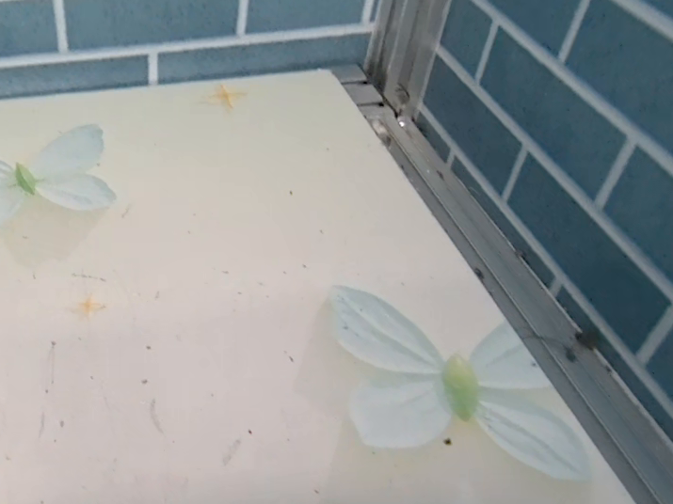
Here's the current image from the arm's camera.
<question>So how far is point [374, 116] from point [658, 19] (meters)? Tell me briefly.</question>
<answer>As the crow flies, point [374, 116] to point [658, 19] is 0.170 meters.</answer>
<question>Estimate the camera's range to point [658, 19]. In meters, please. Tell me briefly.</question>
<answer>Measured from the camera, point [658, 19] is 0.344 meters away.</answer>
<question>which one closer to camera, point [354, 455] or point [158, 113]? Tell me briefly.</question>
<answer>Between point [158, 113] and point [354, 455], the nearer to the camera turns out to be point [354, 455].</answer>
